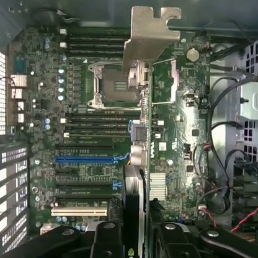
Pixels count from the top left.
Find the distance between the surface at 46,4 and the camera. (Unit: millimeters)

310 mm

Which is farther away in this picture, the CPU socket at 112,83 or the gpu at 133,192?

The CPU socket

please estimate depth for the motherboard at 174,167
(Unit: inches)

15 in

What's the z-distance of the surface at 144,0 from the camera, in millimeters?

301 mm

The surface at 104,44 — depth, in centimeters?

38 cm

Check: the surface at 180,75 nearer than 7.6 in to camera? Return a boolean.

False

